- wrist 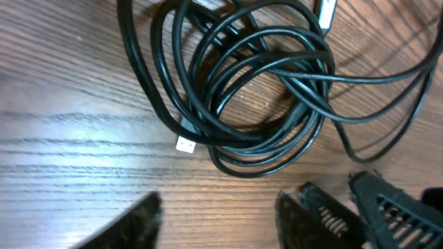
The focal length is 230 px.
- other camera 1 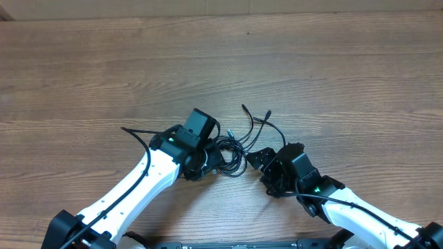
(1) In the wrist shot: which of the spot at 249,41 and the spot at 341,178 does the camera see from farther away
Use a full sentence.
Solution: Comparing the spot at 341,178 and the spot at 249,41, the more distant object is the spot at 341,178.
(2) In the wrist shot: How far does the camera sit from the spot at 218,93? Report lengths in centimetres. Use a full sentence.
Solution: Seen from the camera, the spot at 218,93 lies at a depth of 13.5 cm.
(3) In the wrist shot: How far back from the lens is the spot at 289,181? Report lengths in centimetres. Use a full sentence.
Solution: The camera sees the spot at 289,181 at a depth of 21.3 cm.
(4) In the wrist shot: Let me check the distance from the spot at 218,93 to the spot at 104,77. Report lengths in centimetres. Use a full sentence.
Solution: The distance of the spot at 218,93 from the spot at 104,77 is about 6.4 cm.
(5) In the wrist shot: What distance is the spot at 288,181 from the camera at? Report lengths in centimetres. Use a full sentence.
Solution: The distance from the camera to the spot at 288,181 is 21.3 cm.
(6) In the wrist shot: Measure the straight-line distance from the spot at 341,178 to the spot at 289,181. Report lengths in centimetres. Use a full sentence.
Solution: The direct distance between the spot at 341,178 and the spot at 289,181 works out to 7.0 cm.
